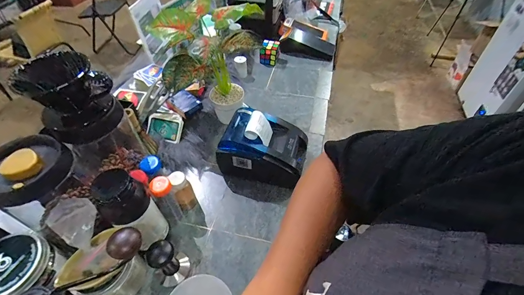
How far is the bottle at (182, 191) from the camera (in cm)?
51.4
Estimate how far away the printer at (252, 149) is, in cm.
56.9
